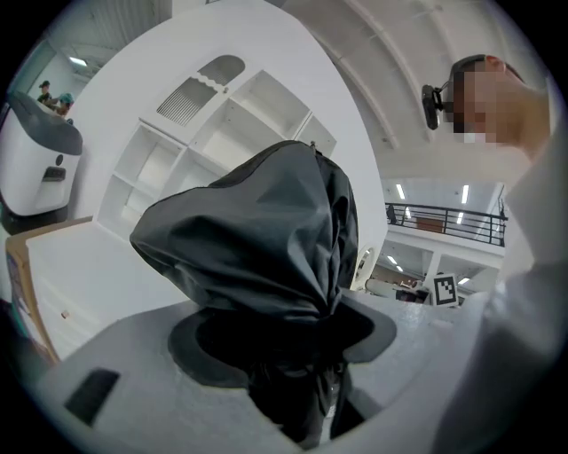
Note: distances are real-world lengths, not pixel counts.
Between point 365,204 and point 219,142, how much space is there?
5.575 ft

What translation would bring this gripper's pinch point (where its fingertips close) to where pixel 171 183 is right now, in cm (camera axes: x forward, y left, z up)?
(38.9, 52.5, 24.5)

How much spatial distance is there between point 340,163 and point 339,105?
696mm

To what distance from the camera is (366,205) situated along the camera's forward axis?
158.8 cm

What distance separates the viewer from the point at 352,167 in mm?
1325

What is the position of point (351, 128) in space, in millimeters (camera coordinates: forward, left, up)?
(1244, -784, 1110)

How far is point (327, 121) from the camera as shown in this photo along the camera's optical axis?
1.064 meters

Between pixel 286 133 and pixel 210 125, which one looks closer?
pixel 210 125

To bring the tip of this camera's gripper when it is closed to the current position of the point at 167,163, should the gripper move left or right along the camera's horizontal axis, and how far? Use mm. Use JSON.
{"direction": "left", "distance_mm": 677}

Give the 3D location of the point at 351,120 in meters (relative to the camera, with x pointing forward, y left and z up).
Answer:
(1.235, -0.801, 1.229)

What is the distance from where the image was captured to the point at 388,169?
457.4 cm

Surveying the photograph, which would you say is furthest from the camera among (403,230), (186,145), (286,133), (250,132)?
(403,230)

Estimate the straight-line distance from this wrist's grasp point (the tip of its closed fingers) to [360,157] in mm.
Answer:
1791

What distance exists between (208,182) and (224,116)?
399 millimetres

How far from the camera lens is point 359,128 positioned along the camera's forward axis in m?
1.322

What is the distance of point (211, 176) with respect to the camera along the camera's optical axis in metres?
0.728

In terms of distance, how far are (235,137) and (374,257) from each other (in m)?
2.415

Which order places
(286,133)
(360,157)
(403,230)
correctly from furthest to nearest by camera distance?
(403,230)
(360,157)
(286,133)

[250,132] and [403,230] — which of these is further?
[403,230]

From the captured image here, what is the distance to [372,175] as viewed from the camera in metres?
1.566

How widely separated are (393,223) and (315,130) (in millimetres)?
4927

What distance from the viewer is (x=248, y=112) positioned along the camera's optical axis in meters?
0.548

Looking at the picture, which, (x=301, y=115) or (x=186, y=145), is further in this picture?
(x=301, y=115)

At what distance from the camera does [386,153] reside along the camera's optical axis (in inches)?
165.52

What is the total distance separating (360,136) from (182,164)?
1840 millimetres

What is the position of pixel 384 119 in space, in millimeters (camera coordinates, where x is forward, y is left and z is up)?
(3378, -3647, 3810)
